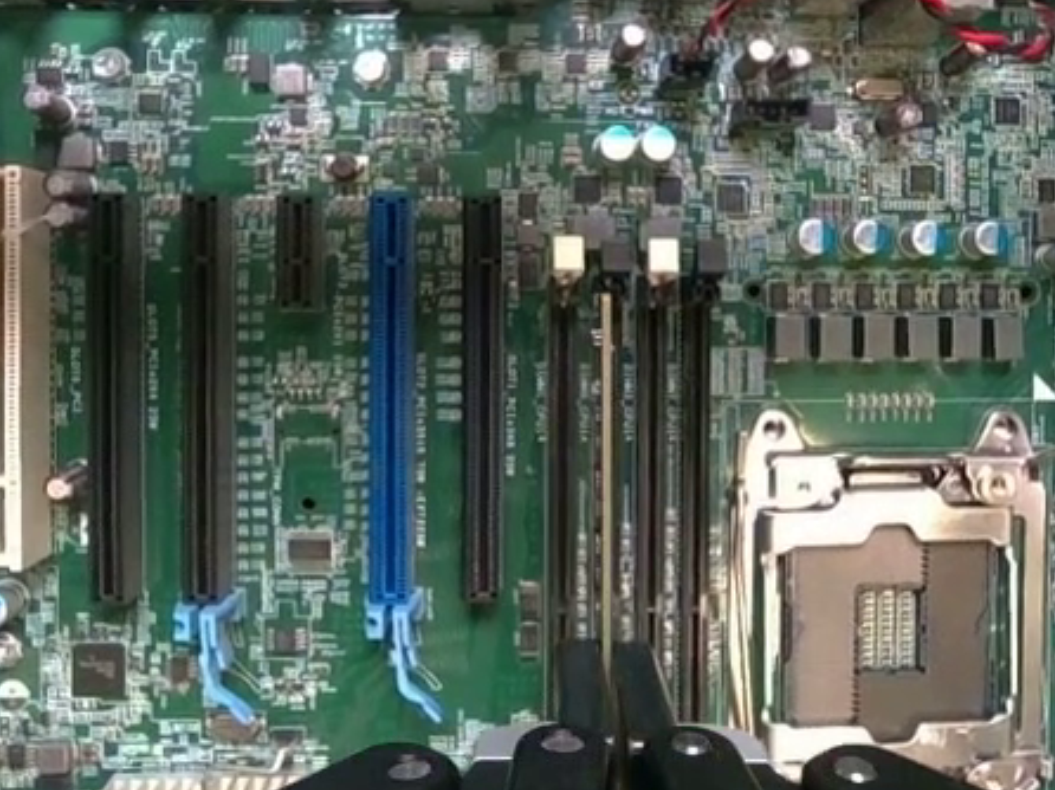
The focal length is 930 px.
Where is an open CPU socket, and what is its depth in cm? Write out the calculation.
Position in the image: (895, 609)
Opposite edges: (746, 605), (1044, 605)
Apparent size = 1044 − 746 = 298 px
True size ≈ 7.2 cm
Distance from the camera = focal length × true size / apparent size = 930 × 7.2 / 298 = 22.5 cm
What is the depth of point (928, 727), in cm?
21.6
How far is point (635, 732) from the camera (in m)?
0.108
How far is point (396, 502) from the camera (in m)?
0.203
